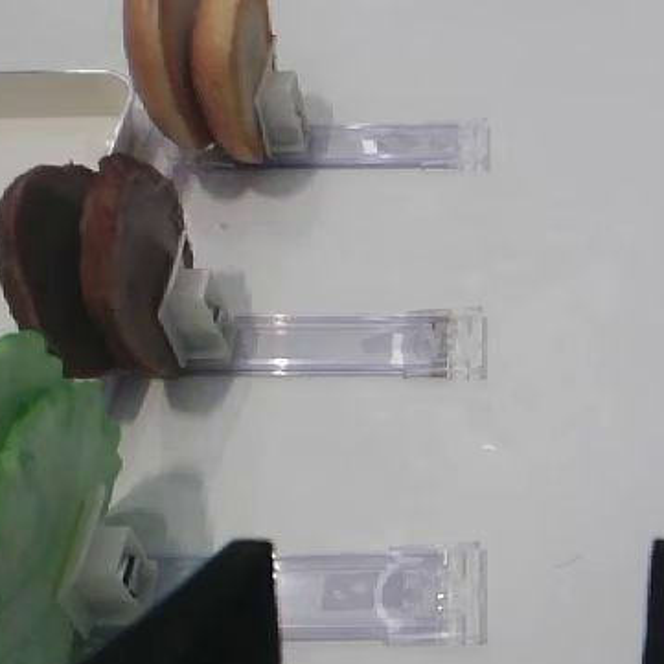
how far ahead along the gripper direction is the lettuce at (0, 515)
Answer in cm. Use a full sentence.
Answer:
Along where the gripper points, the separation between its tips and the lettuce at (0, 515) is 12.5 centimetres.
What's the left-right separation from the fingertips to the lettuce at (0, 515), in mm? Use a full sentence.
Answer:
In the left-right direction, the lettuce at (0, 515) is displaced from the claw by 130 millimetres to the left.
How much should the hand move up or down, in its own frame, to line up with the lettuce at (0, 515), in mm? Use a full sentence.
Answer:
The TCP, moving up or down in the gripper's frame to center on the lettuce at (0, 515), needs to go 54 millimetres down.
